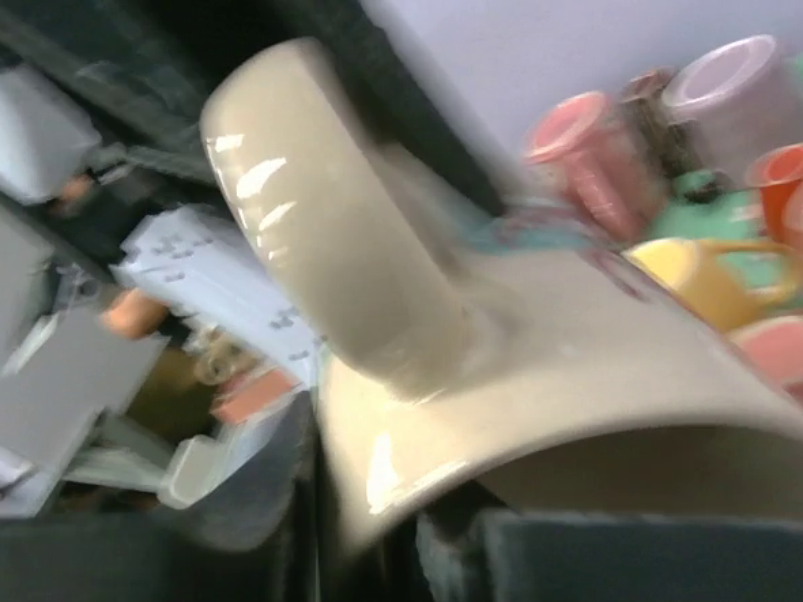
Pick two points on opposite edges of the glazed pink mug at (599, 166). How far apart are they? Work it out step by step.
True span ≈ 13.8 cm
Edges: (551, 111), (650, 223)
Span in the image = √((650 - 551)² + (223 - 111)²) = 149 px
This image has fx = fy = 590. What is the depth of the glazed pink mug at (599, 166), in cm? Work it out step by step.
Depth = focal length · true span / span in the image = 590 · 13.8 / 149 = 54.6 cm
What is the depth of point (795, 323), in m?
0.275
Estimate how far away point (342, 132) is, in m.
0.077
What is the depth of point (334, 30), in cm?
9.7
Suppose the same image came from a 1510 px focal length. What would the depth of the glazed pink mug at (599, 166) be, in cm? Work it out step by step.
Depth = focal length · true span / span in the image = 1510 · 13.8 / 149 = 139.9 cm
